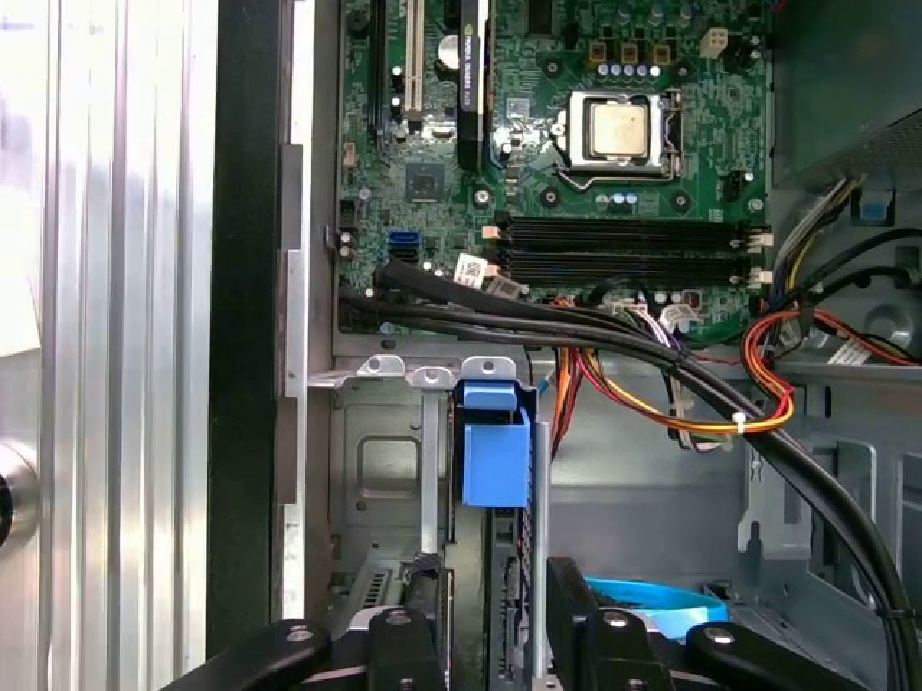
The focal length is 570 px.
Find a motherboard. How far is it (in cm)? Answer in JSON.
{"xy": [542, 150], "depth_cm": 32.2}
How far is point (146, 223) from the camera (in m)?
0.335
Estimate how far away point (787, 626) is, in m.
0.296
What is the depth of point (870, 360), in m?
0.287
